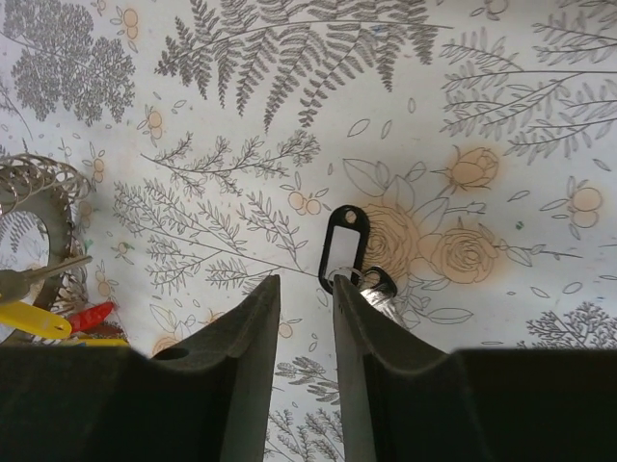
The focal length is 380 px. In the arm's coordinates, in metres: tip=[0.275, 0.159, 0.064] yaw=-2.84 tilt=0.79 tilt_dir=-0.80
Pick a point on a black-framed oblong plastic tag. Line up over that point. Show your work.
Black-framed oblong plastic tag: pixel (345, 248)
Where the gripper would land: (348, 255)
Offset right in the picture ~ -0.002 m
Offset up in the picture ~ 0.003 m
Picture right, in the arm's axes = (cos(yaw), sin(yaw)) = (cos(-2.84), sin(-2.84)) = (-0.955, -0.297)
Picture up, in the arm's axes = (-sin(yaw), cos(yaw)) = (0.297, -0.955)
Move = offset right * picture right + offset up * picture up = -0.002 * (-0.955, -0.297) + 0.003 * (0.297, -0.955) = (0.003, -0.002) m
Goal = tip + move = (0.275, 0.159) + (0.003, -0.002) = (0.278, 0.157) m
Length of the move = sqrt(0.003**2 + (-0.002)**2) = 0.004 m
Lined up already (within 0.02 m)? 0.004 < 0.02, so yes
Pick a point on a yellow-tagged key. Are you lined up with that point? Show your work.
Yellow-tagged key: pixel (34, 320)
Where the gripper would land: (348, 255)
Offset right in the picture ~ -0.131 m
Offset up in the picture ~ -0.027 m
Picture right, in the arm's axes = (cos(yaw), sin(yaw)) = (cos(-2.84), sin(-2.84)) = (-0.955, -0.297)
Picture up, in the arm's axes = (-sin(yaw), cos(yaw)) = (0.297, -0.955)
Move = offset right * picture right + offset up * picture up = -0.131 * (-0.955, -0.297) + (-0.027) * (0.297, -0.955) = (0.117, 0.065) m
Goal = tip + move = (0.275, 0.159) + (0.117, 0.065) = (0.392, 0.224) m
Length of the move = sqrt(0.117**2 + 0.065**2) = 0.134 m
Lined up (within 0.02 m)? 0.134 >= 0.02, so no
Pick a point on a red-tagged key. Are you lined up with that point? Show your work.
Red-tagged key: pixel (92, 316)
Where the gripper would land: (348, 255)
Offset right in the picture ~ -0.189 m
Offset up in the picture ~ -0.062 m
Picture right, in the arm's axes = (cos(yaw), sin(yaw)) = (cos(-2.84), sin(-2.84)) = (-0.955, -0.297)
Picture up, in the arm's axes = (-sin(yaw), cos(yaw)) = (0.297, -0.955)
Move = offset right * picture right + offset up * picture up = -0.189 * (-0.955, -0.297) + (-0.062) * (0.297, -0.955) = (0.162, 0.115) m
Goal = tip + move = (0.275, 0.159) + (0.162, 0.115) = (0.437, 0.274) m
Length of the move = sqrt(0.162**2 + 0.115**2) = 0.199 m
Lined up (within 0.02 m)? 0.199 >= 0.02, so no
